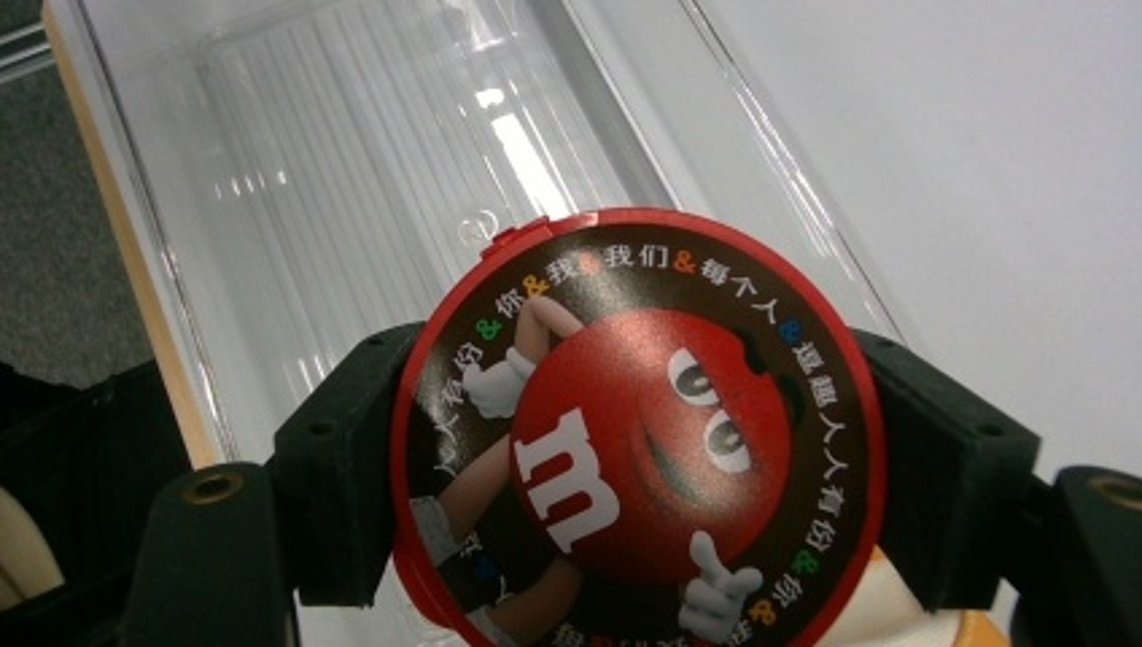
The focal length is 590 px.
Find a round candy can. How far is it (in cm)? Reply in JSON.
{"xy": [634, 432], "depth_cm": 7.1}
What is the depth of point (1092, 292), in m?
0.22
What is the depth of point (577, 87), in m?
0.24
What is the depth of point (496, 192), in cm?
22.9
